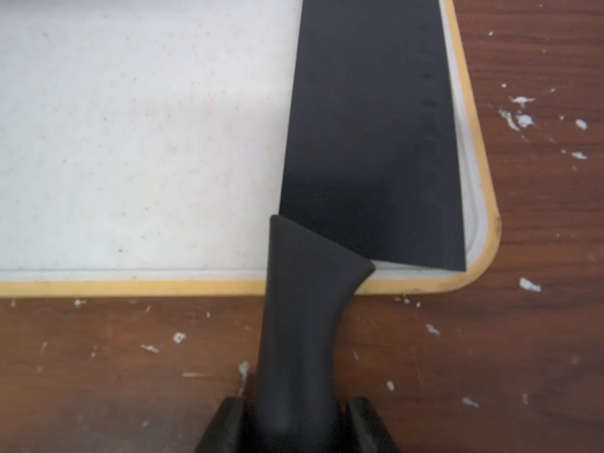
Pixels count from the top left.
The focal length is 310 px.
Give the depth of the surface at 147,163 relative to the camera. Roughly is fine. That's 12 centimetres.
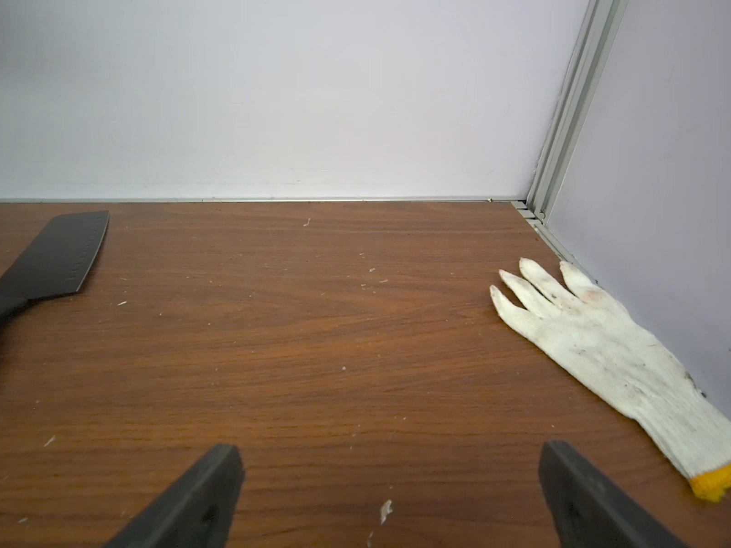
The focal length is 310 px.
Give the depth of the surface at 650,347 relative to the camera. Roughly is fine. That's 26 centimetres.
